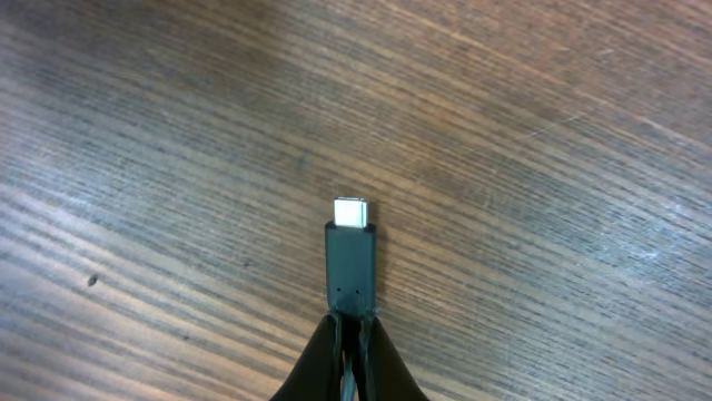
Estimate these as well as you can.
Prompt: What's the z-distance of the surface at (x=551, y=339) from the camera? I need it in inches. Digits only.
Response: 3.7

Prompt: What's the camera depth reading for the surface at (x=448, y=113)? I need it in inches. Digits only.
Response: 3.2

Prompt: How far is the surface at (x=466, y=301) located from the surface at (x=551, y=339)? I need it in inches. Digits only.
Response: 1.0

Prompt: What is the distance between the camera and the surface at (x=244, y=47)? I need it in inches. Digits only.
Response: 3.1

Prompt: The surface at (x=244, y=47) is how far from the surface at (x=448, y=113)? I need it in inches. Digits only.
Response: 1.9

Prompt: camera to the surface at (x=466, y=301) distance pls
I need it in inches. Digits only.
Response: 3.6

